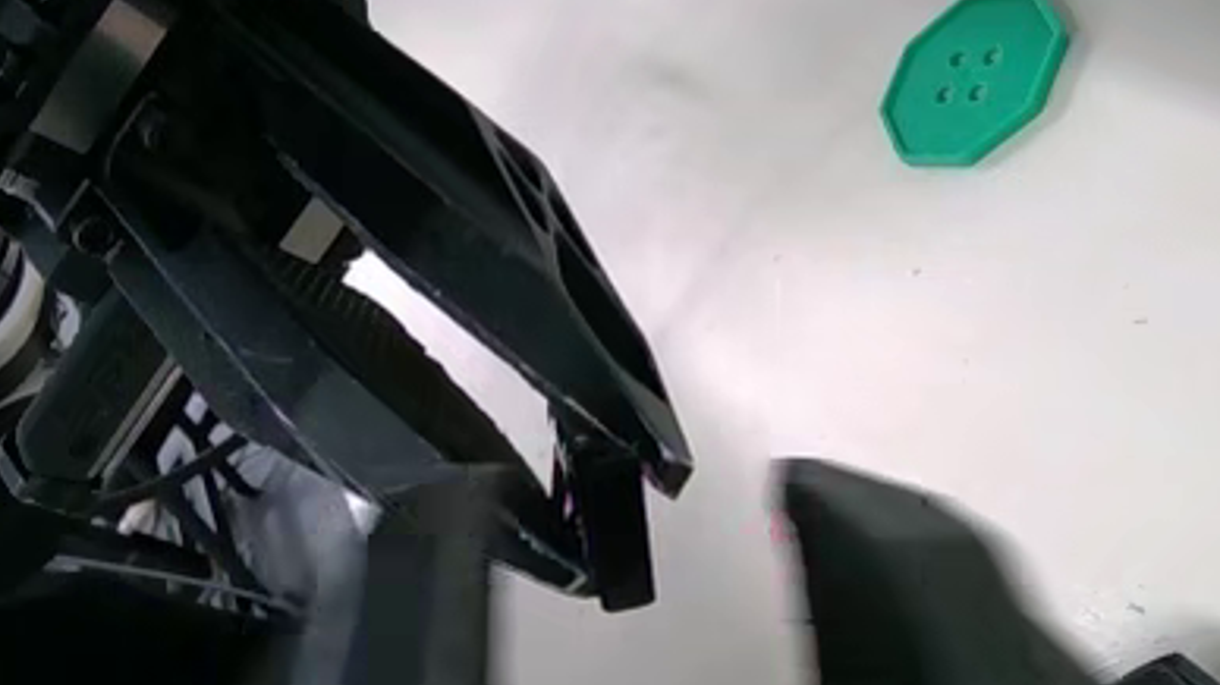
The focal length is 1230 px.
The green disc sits 28 centimetres from the camera.
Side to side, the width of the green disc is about 4 centimetres.
